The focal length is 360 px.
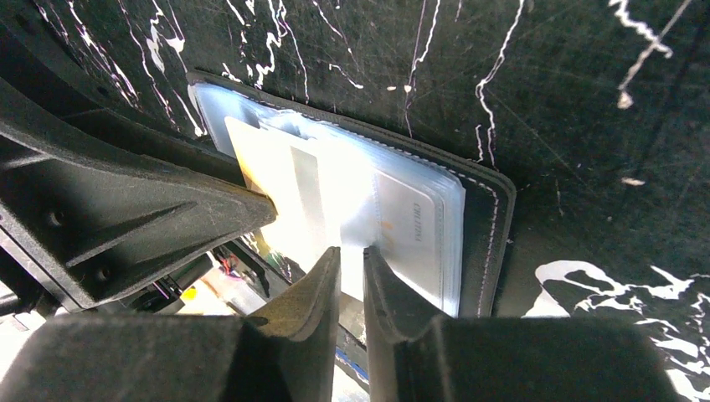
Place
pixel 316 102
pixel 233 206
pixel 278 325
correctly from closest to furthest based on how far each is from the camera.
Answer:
pixel 278 325, pixel 316 102, pixel 233 206

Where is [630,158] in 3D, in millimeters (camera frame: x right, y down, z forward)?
(53, -9, 70)

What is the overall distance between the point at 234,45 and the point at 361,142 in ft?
0.214

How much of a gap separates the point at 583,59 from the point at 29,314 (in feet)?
0.591

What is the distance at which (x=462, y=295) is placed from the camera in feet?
0.440

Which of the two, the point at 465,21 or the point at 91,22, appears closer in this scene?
the point at 465,21

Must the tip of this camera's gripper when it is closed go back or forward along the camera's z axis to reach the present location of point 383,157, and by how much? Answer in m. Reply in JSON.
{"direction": "back", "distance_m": 0.037}

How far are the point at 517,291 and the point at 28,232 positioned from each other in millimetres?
161

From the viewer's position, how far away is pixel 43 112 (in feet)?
0.378

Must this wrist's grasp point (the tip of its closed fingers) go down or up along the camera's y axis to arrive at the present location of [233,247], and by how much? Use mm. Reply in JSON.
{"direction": "down", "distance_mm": 27}

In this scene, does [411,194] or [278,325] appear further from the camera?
[411,194]

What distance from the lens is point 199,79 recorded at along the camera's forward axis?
169mm

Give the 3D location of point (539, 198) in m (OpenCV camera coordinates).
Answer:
(0.046, -0.001, 0.090)

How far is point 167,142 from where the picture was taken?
0.505 feet

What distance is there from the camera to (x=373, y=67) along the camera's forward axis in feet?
0.323

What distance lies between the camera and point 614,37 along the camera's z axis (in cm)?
5.9

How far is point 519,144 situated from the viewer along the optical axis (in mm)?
84

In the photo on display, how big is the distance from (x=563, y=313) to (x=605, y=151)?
60mm

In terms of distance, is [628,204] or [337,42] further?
[337,42]

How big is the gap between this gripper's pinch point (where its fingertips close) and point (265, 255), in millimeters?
188

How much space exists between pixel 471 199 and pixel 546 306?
0.045m

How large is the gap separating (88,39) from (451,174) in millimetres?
288

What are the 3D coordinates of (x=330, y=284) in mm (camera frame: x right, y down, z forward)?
(-7, 23, 103)

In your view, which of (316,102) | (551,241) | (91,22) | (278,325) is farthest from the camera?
(91,22)

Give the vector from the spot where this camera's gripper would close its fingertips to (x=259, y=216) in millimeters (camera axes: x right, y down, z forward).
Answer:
(-42, -14, 15)

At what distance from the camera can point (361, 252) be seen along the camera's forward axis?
15.3 centimetres

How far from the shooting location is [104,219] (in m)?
0.141
